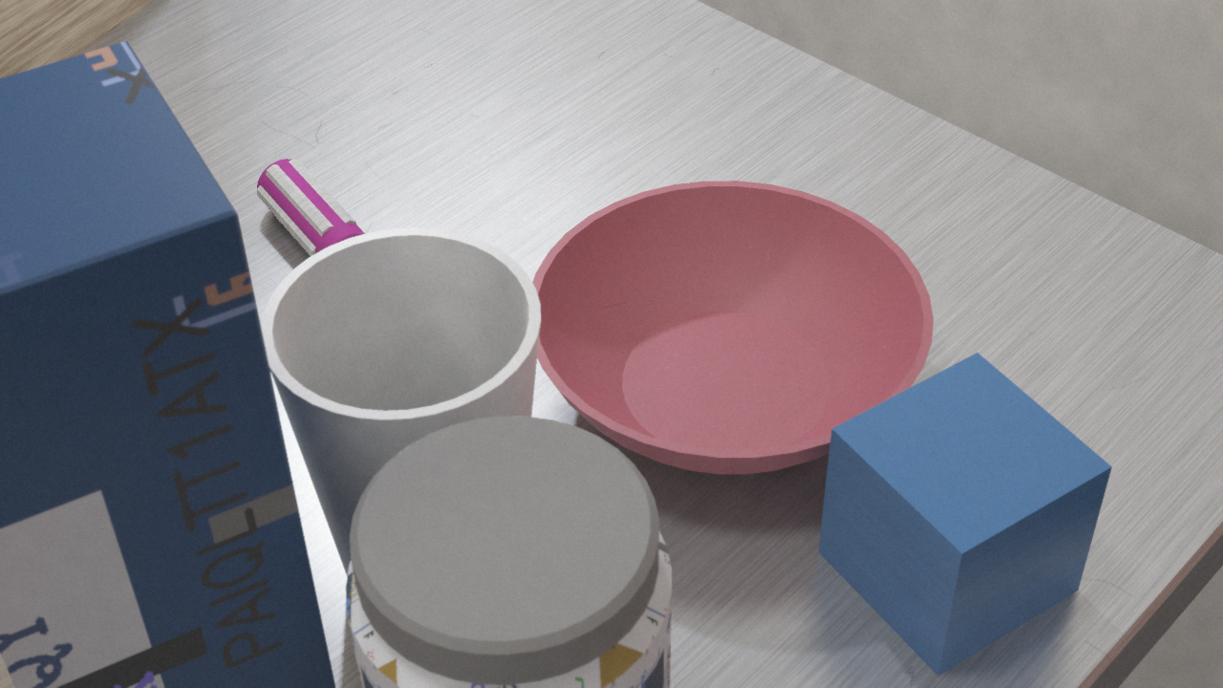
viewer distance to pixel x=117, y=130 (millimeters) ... 367
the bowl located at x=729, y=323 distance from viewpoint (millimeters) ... 592
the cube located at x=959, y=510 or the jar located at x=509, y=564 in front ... jar
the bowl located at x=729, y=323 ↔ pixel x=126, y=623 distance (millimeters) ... 251
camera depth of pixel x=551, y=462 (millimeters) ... 409
